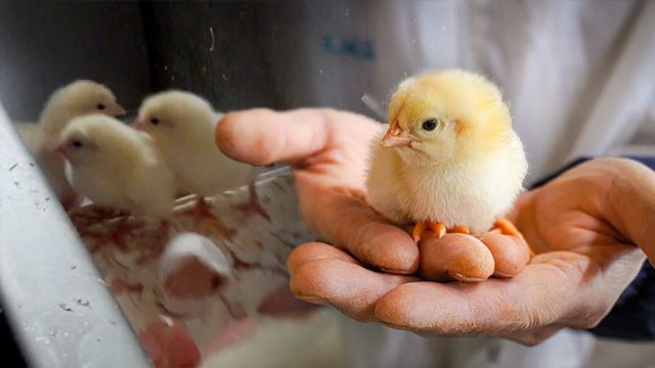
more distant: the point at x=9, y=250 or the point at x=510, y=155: The point at x=510, y=155.
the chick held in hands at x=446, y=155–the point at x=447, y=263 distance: 5 cm.
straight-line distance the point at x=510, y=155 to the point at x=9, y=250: 20 cm.
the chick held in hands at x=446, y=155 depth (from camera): 44 cm.
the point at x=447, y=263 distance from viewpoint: 44 cm.
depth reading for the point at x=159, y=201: 50 cm.
